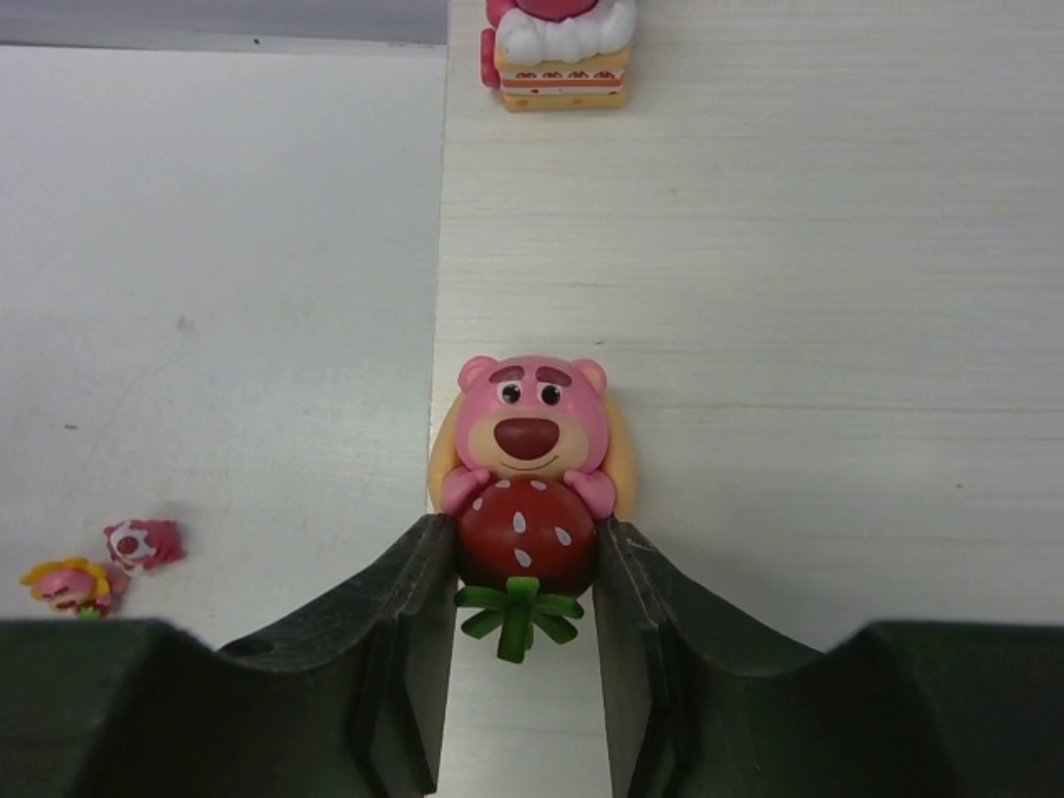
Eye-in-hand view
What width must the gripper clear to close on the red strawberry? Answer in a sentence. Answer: The red strawberry is approximately 27 millimetres in width.
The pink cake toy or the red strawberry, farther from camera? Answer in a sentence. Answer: From the camera's viewpoint, the farther of the pink cake toy and the red strawberry is the pink cake toy.
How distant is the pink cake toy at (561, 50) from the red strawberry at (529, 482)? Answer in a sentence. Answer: Going straight from the red strawberry to the pink cake toy covers 114 millimetres.
